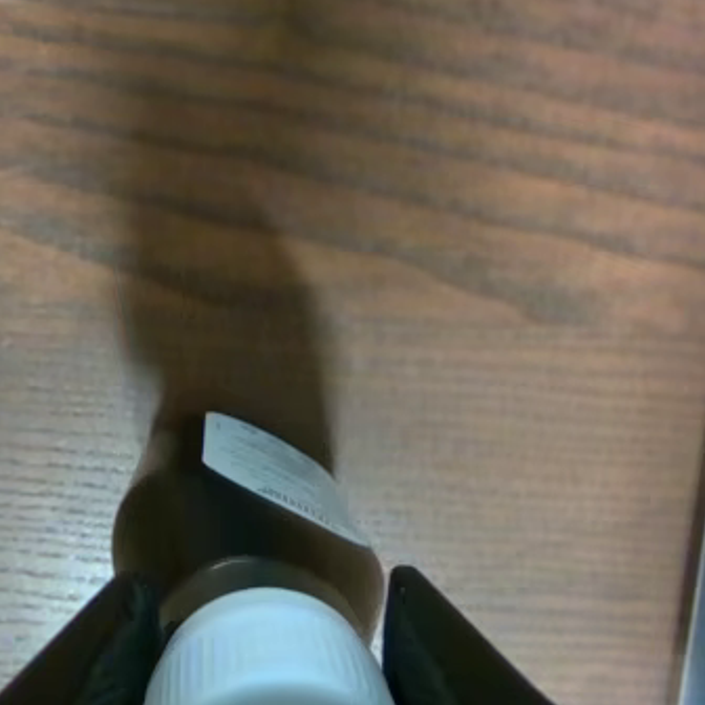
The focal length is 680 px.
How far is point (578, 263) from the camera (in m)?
0.178
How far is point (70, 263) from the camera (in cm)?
17.2
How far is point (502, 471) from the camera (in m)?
0.185
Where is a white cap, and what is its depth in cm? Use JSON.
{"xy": [269, 672], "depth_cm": 7.0}
